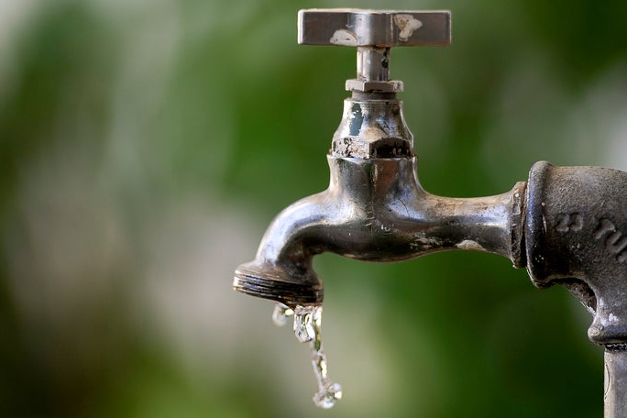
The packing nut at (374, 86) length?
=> 0.019 m
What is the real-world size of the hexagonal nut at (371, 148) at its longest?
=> 0.027 m
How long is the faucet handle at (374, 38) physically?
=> 0.052 m
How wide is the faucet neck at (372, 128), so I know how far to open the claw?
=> 0.025 m
